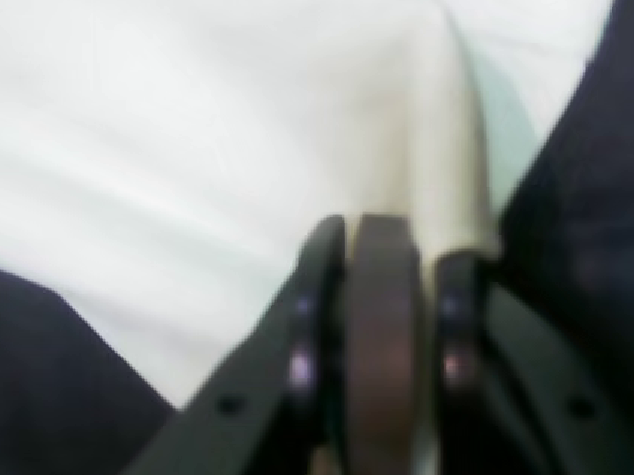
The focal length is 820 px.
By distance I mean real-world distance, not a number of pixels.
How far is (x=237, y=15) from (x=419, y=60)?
0.03 meters

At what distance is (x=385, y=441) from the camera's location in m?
0.09

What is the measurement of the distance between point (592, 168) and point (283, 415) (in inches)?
3.31

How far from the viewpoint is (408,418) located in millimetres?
90

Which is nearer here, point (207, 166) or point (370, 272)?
point (370, 272)

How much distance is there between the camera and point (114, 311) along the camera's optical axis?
17.2cm

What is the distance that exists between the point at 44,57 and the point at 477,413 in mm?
121

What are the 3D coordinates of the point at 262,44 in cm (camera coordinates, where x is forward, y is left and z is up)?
(14.6, 0.8, 3.2)

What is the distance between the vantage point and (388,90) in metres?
0.14

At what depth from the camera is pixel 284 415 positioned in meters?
0.09

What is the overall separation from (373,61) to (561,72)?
33mm

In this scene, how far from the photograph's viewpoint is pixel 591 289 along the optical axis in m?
0.15

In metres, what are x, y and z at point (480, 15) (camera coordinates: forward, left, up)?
(0.142, -0.028, 0.037)

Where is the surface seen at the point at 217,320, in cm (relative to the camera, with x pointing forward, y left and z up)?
(15.8, 1.8, -1.6)

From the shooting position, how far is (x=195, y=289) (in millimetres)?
158

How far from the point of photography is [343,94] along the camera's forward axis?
0.14 meters

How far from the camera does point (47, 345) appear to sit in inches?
7.61

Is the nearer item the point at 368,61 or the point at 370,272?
the point at 370,272

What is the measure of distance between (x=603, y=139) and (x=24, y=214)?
117 millimetres

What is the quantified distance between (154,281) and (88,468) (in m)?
0.07
